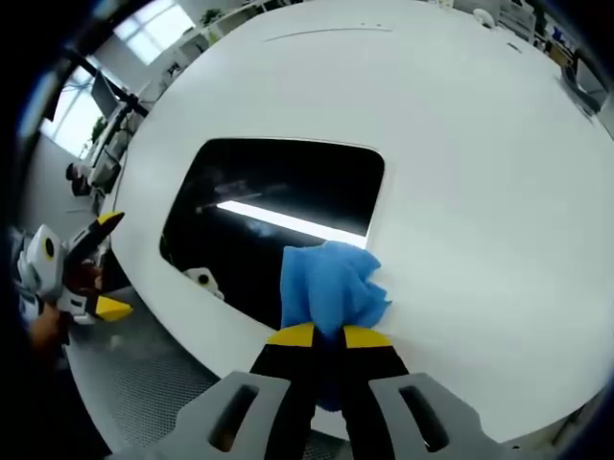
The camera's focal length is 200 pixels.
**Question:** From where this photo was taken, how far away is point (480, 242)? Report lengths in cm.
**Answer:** 12.0 cm

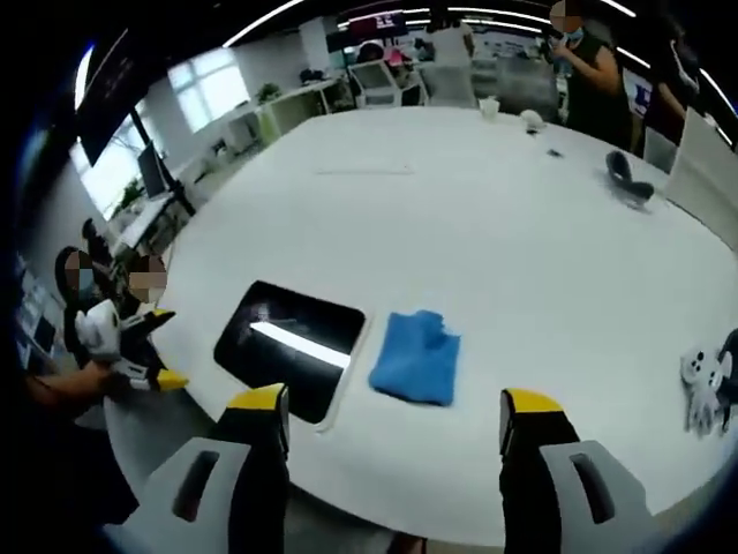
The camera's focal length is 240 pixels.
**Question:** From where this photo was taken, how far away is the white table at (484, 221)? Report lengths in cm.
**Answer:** 37.9 cm

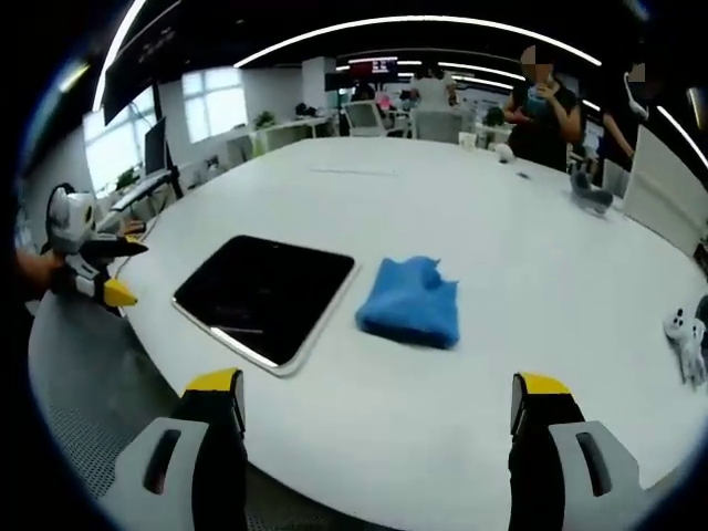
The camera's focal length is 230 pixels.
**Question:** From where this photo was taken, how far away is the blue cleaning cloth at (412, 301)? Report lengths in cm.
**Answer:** 20.1 cm

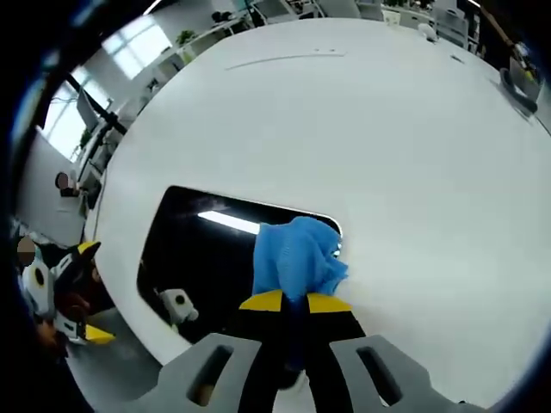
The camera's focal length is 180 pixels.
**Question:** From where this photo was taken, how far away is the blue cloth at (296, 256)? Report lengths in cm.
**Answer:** 10.7 cm

